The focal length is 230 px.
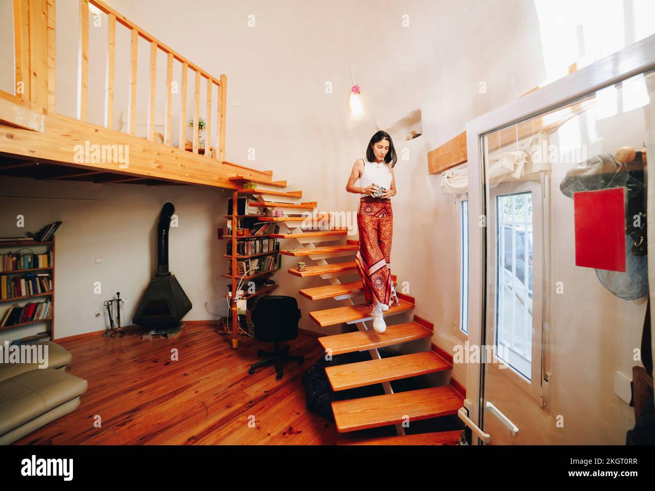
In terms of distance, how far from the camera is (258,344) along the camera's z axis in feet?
9.94

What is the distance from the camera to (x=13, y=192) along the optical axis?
2.77 metres

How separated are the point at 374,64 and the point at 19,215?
4.63m

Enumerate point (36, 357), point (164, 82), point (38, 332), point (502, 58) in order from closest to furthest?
point (502, 58)
point (36, 357)
point (38, 332)
point (164, 82)

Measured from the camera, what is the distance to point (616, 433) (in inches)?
31.2

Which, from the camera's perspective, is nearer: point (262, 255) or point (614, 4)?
point (614, 4)

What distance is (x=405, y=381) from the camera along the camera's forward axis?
2144 millimetres

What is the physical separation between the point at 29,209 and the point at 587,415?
5.24 metres

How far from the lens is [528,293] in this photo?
1014mm

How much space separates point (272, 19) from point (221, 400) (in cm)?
455

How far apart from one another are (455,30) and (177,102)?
3.97 metres

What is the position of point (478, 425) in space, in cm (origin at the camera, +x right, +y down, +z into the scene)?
(69, 82, 103)

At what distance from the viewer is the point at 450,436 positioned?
1432mm

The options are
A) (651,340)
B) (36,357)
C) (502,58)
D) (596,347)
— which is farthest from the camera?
(36,357)

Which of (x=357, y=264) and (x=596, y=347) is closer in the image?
(x=596, y=347)

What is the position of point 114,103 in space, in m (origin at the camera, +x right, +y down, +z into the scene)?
(-3.22, -2.15, 3.48)

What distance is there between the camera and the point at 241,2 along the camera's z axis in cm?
305

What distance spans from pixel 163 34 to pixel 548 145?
16.2ft

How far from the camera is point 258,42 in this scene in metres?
3.31

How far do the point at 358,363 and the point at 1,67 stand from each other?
16.7ft

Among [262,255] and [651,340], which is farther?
[262,255]

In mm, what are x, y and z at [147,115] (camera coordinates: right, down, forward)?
(-2960, -2138, 3761)

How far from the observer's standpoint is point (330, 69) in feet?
10.1
